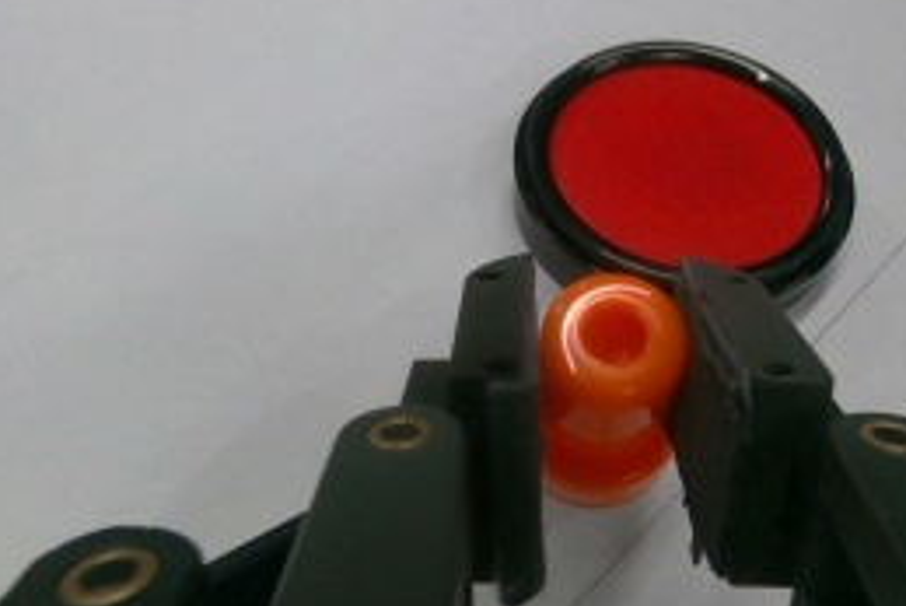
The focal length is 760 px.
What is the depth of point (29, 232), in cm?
14.4
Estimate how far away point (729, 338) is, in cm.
8.9
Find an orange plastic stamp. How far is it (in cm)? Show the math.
Location: (610, 324)
Opposite edges: (613, 274), (613, 502)
Size in pixels = 502 - 274 = 228 px
Physical size: about 3.2 cm
Depth = focal length * physical size / size in pixels = 760 * 3.2 / 228 = 10.7 cm
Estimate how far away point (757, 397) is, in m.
0.080
